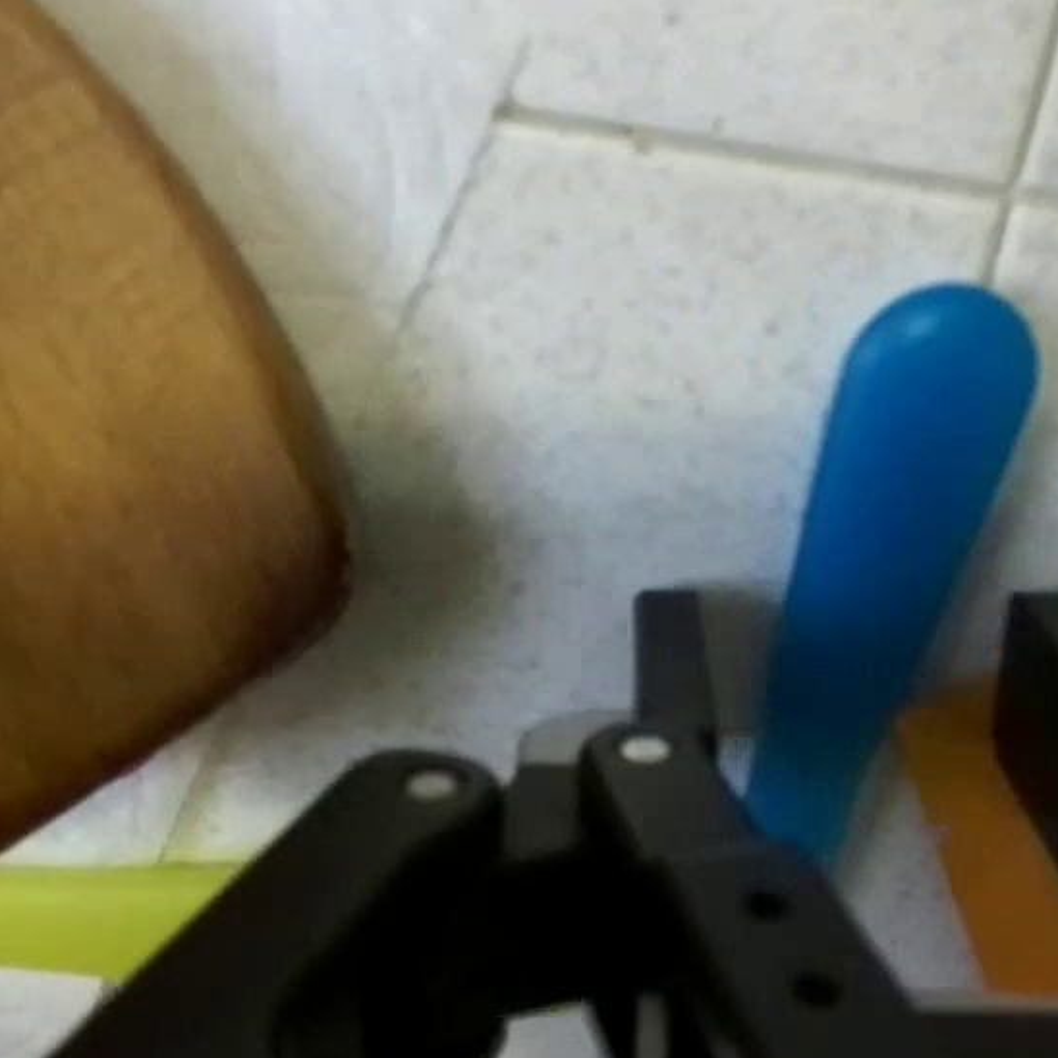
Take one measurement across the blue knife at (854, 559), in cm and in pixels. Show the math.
Actual size ≈ 2.0 cm
Endpoints: (798, 538), (955, 598)
Size in pixels = sqrt((955 - 798)^2 + (598 - 538)^2) = 168 px
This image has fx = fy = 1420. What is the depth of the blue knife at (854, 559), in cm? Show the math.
Distance = focal length * actual size / size in pixels = 1420 * 2.0 / 168 = 16.9 cm
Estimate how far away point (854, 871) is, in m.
0.19
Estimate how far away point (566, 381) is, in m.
0.16
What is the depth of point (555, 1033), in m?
0.20
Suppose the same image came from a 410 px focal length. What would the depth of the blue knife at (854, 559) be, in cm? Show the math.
Distance = focal length * actual size / size in pixels = 410 * 2.0 / 168 = 4.9 cm
